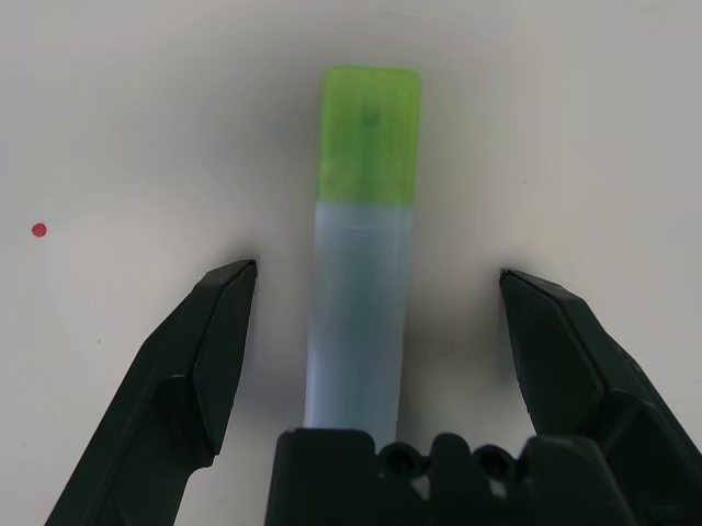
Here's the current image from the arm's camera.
- What distance separates the spot at (459, 98) from the camera in mm? Tell me briefly.
- Around 115 mm.
- Work out how far the spot at (320, 247) is from the camera's viewpoint. (Unit: mm) Tell me briefly.
- Looks like 106 mm.
- Where along the depth axis is the spot at (633, 156), counting from the camera in mm? Answer in a sentence.
- It's about 113 mm away.
- what is distance of the spot at (185, 349) to the camera
(Unit: mm) Tell me briefly.
- 80 mm or so.
- Tell me how far it is between the spot at (459, 98) and the spot at (320, 247). (Unit: mm) Tell me briefly.
- Roughly 54 mm.
- How far off is the spot at (227, 52) from whoever took this picture in mm? Answer in a sentence.
- It's about 117 mm away.
- Depth to the spot at (676, 258), please. (Unit: mm) Answer in a sentence.
- It's 113 mm away.
- Now find how far the spot at (676, 258) is from the spot at (633, 156). (Unit: mm) Tell me briefly.
- Approximately 29 mm.
